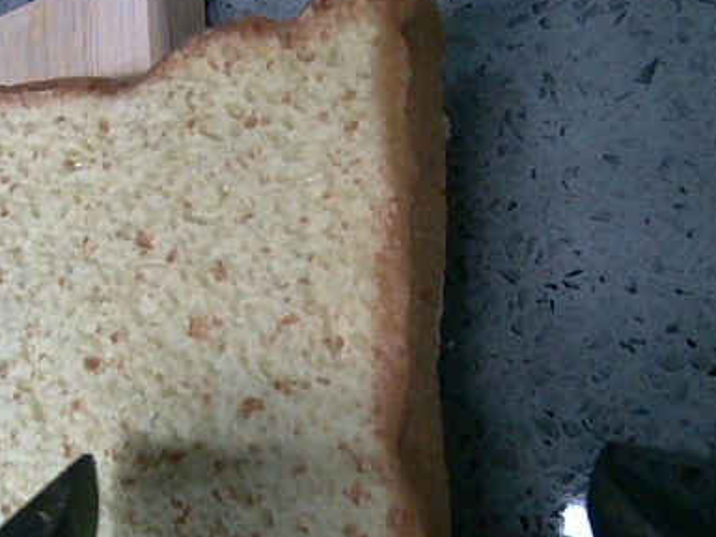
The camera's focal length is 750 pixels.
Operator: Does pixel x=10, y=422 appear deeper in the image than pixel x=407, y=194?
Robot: yes
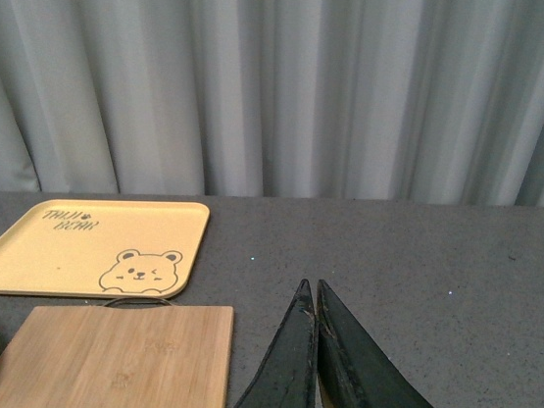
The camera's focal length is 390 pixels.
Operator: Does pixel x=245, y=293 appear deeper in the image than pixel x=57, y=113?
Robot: no
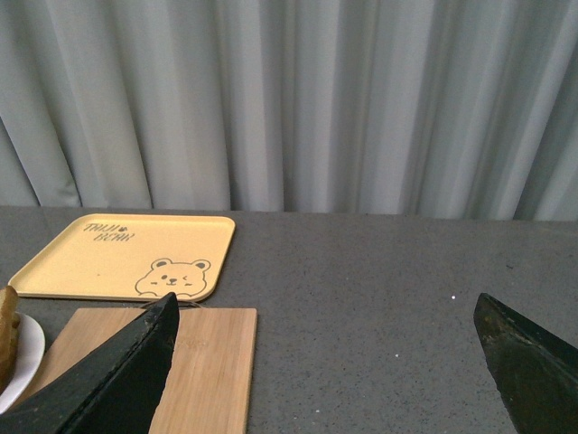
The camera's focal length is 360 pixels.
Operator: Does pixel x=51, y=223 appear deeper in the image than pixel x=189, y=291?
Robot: yes
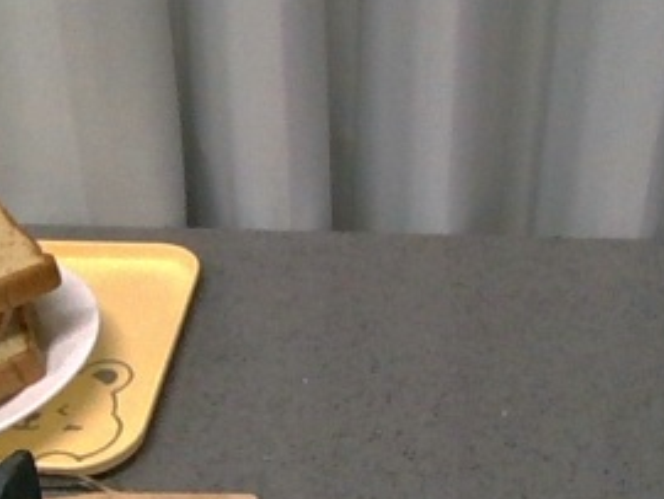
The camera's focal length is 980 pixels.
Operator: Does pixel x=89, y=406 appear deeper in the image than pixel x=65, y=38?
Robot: no
